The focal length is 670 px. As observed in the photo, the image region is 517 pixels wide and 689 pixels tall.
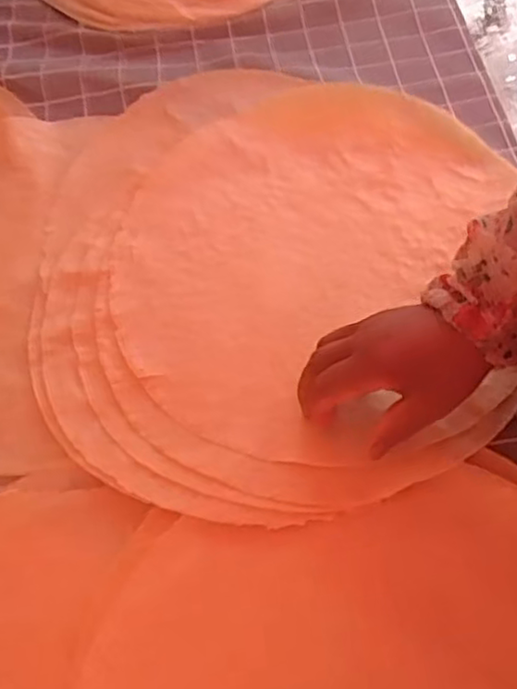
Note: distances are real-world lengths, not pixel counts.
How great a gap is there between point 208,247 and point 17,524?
261mm

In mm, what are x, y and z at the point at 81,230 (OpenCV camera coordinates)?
(-154, -101, 597)

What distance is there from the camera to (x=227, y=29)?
0.701 metres

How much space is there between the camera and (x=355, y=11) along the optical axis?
69.0cm

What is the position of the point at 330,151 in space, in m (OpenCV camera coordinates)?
(0.068, -0.178, 0.603)

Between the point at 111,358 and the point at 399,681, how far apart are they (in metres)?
0.307

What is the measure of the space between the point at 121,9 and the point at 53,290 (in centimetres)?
34.9

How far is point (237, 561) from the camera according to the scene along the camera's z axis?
445 mm

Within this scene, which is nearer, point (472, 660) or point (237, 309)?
point (472, 660)

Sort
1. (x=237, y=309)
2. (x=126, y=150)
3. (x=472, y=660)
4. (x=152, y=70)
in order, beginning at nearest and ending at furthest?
1. (x=472, y=660)
2. (x=237, y=309)
3. (x=126, y=150)
4. (x=152, y=70)

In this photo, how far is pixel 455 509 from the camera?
1.463ft

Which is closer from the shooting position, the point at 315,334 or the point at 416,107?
the point at 315,334

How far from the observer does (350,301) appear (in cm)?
53.8

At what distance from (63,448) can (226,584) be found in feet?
0.515

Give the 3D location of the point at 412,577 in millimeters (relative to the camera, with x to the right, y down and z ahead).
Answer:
(104, 155, 439)

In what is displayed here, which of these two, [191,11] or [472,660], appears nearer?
[472,660]

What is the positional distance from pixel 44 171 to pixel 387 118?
0.323m

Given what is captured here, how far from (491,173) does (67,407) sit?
0.399 meters

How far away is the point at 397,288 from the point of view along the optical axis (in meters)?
0.537

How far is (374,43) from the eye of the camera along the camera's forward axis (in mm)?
670

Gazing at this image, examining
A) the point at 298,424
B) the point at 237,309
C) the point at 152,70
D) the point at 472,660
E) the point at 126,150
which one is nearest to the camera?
the point at 472,660

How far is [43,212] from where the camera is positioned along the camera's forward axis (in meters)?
0.613

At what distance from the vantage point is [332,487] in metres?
0.460
